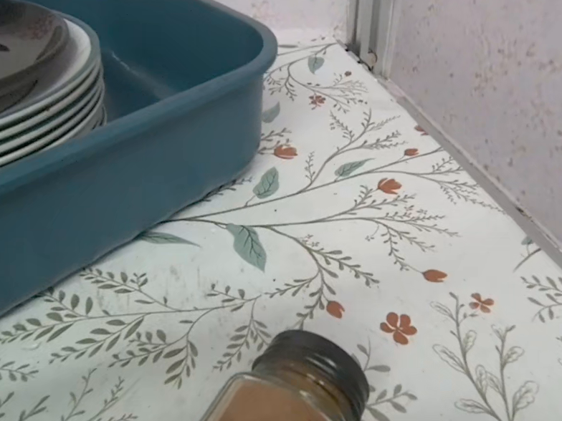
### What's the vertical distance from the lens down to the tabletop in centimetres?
17.7 centimeters

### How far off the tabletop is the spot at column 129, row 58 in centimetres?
1.9 centimeters

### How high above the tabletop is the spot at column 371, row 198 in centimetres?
0.0 centimeters

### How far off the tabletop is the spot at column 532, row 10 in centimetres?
7.0 centimeters

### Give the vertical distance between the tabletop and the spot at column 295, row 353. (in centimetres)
4.2 centimeters

